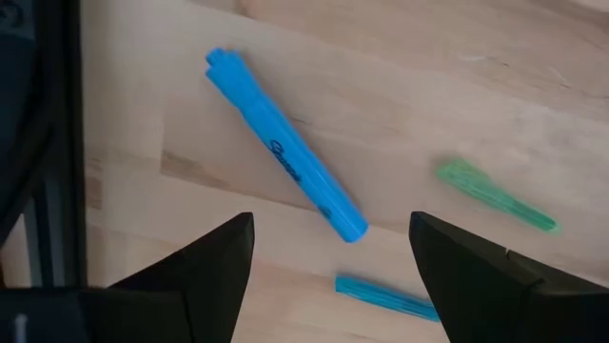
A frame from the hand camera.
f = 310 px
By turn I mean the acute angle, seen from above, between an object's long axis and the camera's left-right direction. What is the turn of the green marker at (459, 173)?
about 27 degrees
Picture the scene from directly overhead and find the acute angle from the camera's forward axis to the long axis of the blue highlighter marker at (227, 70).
about 37 degrees
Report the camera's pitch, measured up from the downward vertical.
about 24 degrees
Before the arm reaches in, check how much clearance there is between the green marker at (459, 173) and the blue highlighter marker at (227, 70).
about 5cm
